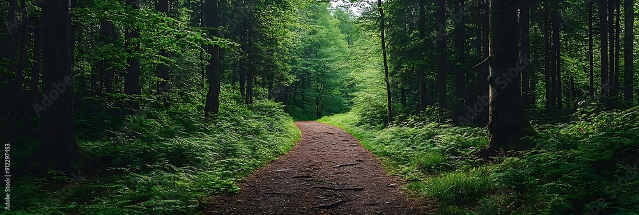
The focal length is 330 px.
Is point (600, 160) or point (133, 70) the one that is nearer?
point (600, 160)

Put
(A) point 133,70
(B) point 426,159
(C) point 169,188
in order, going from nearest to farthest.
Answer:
(C) point 169,188 → (B) point 426,159 → (A) point 133,70

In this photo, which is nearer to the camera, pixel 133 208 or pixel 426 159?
pixel 133 208

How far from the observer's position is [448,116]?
14156 millimetres

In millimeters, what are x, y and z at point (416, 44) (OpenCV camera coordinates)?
(4326, -2813, 14688)

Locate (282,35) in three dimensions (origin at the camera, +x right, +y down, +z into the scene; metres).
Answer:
(-2.18, -4.19, 19.14)

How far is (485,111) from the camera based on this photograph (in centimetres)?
1373

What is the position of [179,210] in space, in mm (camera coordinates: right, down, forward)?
(-2137, 1570, 5031)

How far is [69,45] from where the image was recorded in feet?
23.7

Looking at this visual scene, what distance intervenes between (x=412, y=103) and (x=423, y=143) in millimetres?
11186

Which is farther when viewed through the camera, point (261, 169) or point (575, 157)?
point (261, 169)

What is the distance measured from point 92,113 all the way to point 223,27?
620cm

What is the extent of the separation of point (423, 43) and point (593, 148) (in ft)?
32.8

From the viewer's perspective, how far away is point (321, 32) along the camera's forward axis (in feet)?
115

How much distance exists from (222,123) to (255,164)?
147 inches

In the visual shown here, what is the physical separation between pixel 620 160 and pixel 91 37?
16984 millimetres

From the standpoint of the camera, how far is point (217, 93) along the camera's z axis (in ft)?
44.0

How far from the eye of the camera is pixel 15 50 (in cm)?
1085

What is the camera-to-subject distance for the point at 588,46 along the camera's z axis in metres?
22.2

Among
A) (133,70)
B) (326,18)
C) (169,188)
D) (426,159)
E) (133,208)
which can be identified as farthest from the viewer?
(326,18)

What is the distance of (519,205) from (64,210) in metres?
6.77

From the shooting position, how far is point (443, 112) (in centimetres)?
1412

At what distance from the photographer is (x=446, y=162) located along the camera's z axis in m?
7.85
